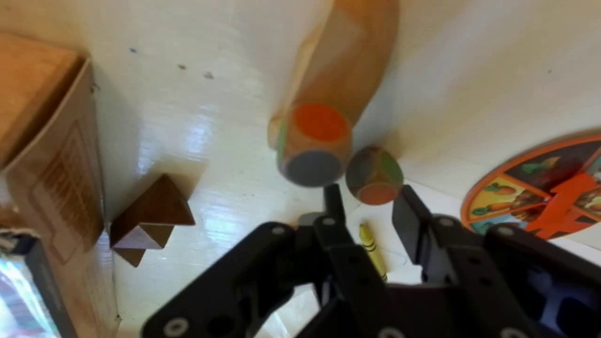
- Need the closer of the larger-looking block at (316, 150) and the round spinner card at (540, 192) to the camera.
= larger-looking block
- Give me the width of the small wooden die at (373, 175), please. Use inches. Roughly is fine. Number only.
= 1
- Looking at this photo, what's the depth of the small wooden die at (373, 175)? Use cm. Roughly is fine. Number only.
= 14
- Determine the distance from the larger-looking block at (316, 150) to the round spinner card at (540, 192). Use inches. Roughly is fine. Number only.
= 6
